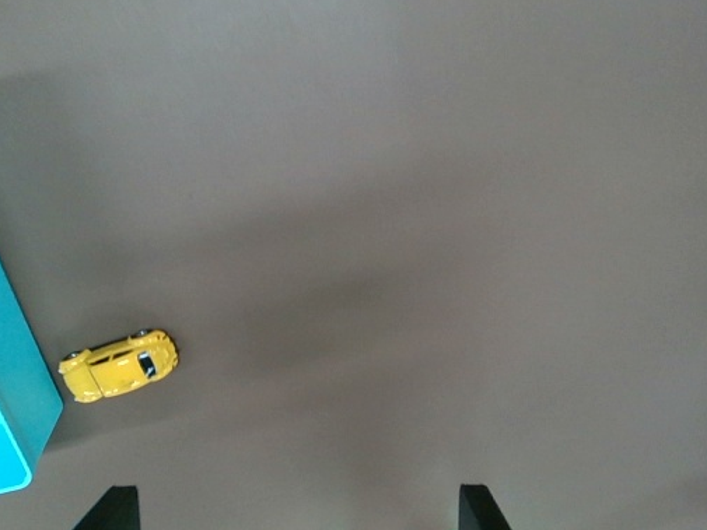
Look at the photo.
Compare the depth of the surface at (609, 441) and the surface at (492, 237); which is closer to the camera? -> The surface at (492, 237)
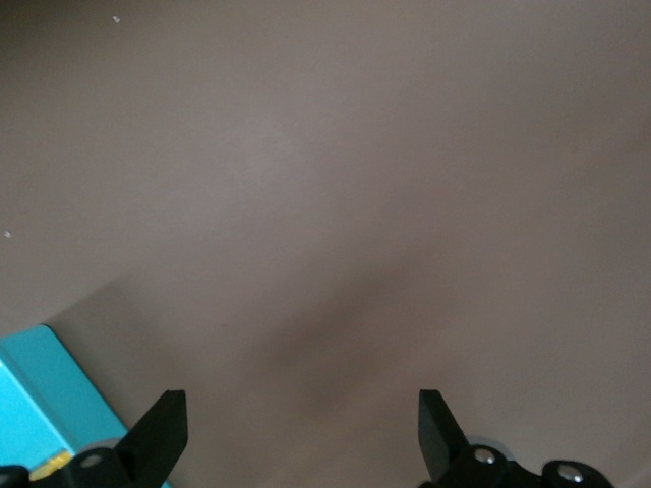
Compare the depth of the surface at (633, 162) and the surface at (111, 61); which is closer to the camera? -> The surface at (111, 61)
